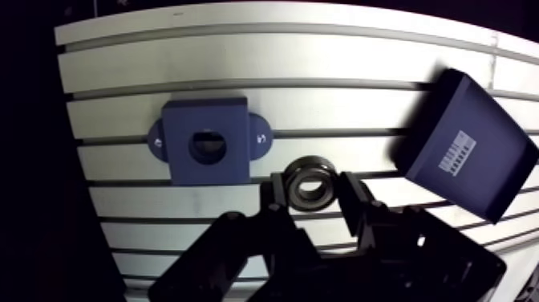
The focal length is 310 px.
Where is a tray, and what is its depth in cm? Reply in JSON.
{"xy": [449, 112], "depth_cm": 25.7}
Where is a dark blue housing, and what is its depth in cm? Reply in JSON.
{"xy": [228, 120], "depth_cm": 26.2}
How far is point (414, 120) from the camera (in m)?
0.295
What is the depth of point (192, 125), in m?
0.262
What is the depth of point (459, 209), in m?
0.352
